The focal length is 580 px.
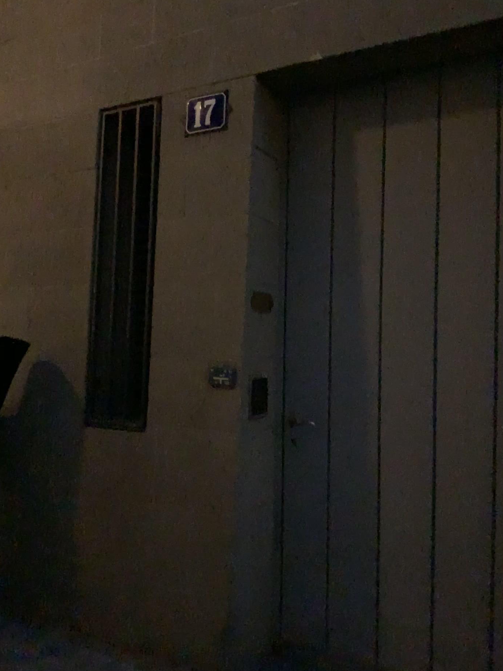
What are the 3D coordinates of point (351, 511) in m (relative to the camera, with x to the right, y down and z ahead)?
(0.39, 0.70, 2.32)

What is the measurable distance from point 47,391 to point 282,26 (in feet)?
6.11

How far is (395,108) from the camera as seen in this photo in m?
2.24

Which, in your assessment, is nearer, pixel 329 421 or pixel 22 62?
pixel 329 421

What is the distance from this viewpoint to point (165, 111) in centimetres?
248

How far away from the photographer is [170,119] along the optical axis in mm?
2462

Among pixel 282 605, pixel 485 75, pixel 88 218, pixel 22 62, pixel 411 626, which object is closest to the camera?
pixel 485 75

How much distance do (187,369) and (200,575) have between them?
2.60 ft

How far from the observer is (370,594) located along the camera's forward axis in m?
2.28

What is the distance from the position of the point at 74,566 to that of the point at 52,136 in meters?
2.01

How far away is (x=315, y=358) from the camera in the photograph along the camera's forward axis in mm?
2391

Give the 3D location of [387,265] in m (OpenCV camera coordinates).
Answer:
(0.52, -0.27, 2.26)

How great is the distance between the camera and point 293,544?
244 cm

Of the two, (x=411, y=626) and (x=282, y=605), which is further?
(x=282, y=605)

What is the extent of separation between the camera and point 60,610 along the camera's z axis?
103 inches

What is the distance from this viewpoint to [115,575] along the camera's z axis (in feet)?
8.12

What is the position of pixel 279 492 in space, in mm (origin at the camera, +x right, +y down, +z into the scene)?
(119, 651, 2437)

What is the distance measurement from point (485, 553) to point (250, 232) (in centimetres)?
146

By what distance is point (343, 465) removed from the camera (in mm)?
2339

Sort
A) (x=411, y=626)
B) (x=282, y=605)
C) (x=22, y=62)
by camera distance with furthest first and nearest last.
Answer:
(x=22, y=62), (x=282, y=605), (x=411, y=626)

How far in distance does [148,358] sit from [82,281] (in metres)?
0.53

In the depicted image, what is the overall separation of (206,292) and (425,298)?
0.84m

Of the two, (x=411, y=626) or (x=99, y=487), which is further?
(x=99, y=487)
